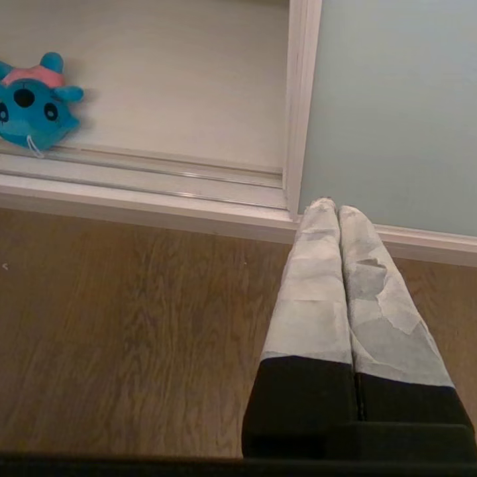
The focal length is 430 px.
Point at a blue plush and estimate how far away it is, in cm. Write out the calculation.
Position in the image: (32, 121)
Edge pixels: (17, 144), (38, 79)
Apparent size = √((38 - 17)² + (144 - 79)²) = 68 px
Real size ≈ 11.3 cm
Distance = focal length × real size / apparent size = 430 × 11.3 / 68 = 71.5 cm
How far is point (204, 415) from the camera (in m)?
0.66
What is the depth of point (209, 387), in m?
0.68
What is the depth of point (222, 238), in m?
0.79
